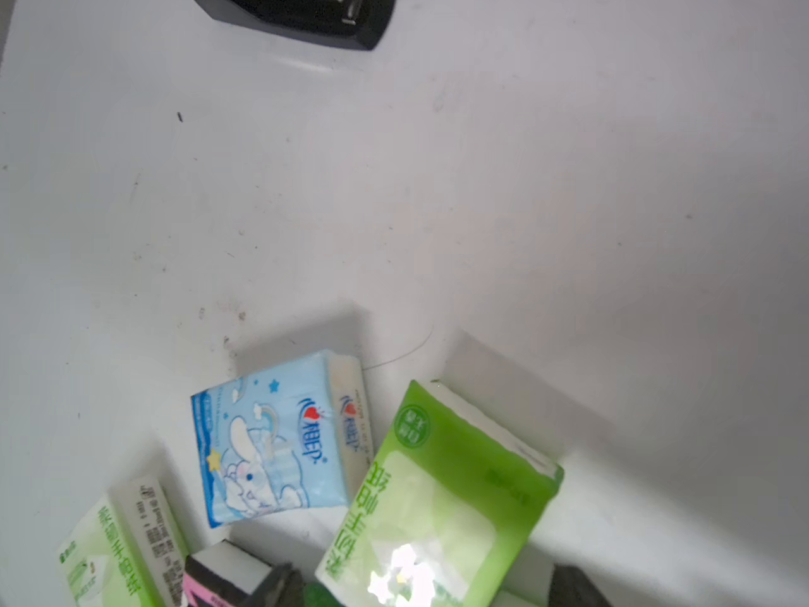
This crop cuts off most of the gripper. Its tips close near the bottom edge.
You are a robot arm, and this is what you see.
Query: Can you see if the black stapler at (332,8) is left of the fingertips?
Result: Yep.
Query: Straight-line distance, gripper fingertips to the light green pack at (458,490), in centimetres? No need to be exact. Leave out the unit.
Result: 3
Query: The black stapler at (332,8): does the gripper go up or down in its camera picture to point straight at it?
Result: up
Query: What forward advance puts the fingertips level with the black stapler at (332,8), in centimetres? No need to be exact. Leave out the unit.
Result: 14
